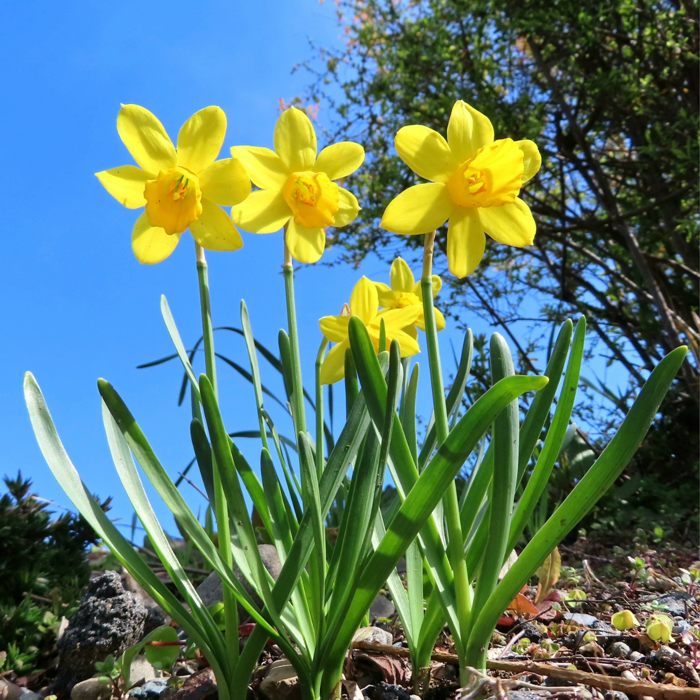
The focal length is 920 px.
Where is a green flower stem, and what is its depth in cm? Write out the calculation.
Position in the image: (441, 434)
Endpoints: (428, 234), (466, 679)
Size in the image = √((466 - 428)² + (679 - 234)²) = 447 px
Actual size ≈ 16.7 cm
Distance from the camera = focal length · actual size / size in the image = 920 · 16.7 / 447 = 34.4 cm
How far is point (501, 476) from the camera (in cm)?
34.4
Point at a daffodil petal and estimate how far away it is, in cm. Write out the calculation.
Position in the image: (465, 241)
Endpoints: (460, 278), (468, 209)
Size in the image = √((468 - 460)² + (278 - 209)²) = 69 px
Actual size ≈ 2.7 cm
Distance from the camera = focal length · actual size / size in the image = 920 · 2.7 / 69 = 36.0 cm
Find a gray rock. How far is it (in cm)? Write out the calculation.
Position in the image: (99, 628)
Endpoints: (58, 689), (125, 591)
Size in the image = √((125 - 58)² + (689 - 591)²) = 119 px
Actual size ≈ 5.5 cm
Distance from the camera = focal length · actual size / size in the image = 920 · 5.5 / 119 = 42.5 cm
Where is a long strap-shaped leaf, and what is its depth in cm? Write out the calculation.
Position in the image: (579, 500)
Endpoints: (468, 651), (686, 348)
Size in the image = √((686 - 468)² + (651 - 348)²) = 373 px
Actual size ≈ 13.9 cm
Distance from the camera = focal length · actual size / size in the image = 920 · 13.9 / 373 = 34.3 cm
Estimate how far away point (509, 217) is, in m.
0.368
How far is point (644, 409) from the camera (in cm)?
34.1
